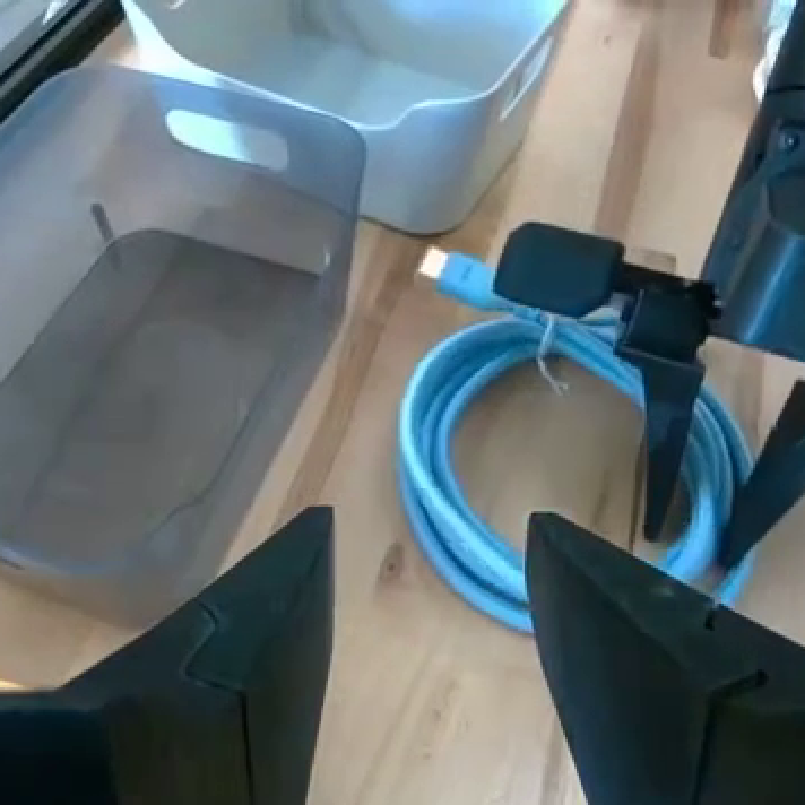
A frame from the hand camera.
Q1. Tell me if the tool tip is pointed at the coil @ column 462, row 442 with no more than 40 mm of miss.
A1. no

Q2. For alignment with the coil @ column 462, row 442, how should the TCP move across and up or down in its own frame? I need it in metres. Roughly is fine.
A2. The sideways and vertical offset from the gripper's axis to the coil @ column 462, row 442 is 0.03 m right and 0.06 m down.

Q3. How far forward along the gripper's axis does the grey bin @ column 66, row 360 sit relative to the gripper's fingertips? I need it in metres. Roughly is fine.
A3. Only counting the approach direction, the grey bin @ column 66, row 360 is forward of the fingertip plane by 0.21 m.

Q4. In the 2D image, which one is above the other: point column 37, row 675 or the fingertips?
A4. In the 2D image, the fingertips are above point column 37, row 675.

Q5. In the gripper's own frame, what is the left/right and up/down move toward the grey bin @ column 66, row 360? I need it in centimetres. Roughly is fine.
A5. The alignment correction needed for the grey bin @ column 66, row 360 in the gripper's frame is 14 cm left and 3 cm down.

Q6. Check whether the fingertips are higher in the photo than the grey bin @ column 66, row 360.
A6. No.

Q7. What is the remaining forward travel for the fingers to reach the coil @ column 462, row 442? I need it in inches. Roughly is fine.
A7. The along-axis distance from the fingertips to the coil @ column 462, row 442 works out to 7 in.

